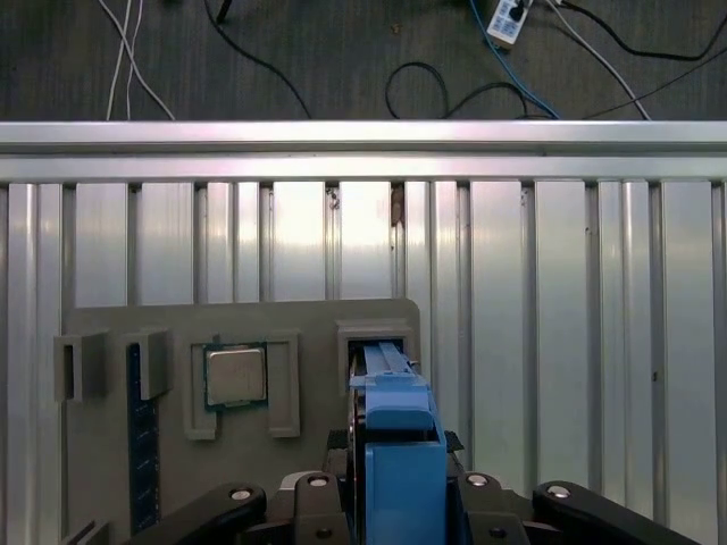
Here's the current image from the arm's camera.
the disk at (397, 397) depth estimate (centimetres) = 13.0
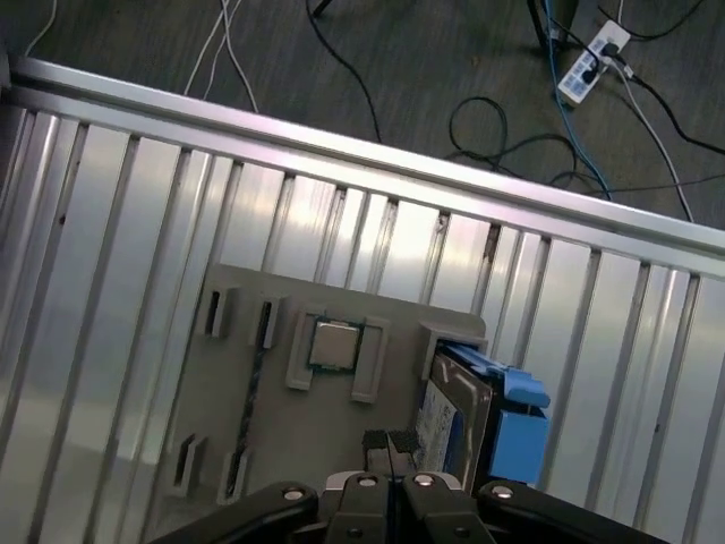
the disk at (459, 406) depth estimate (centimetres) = 21.6
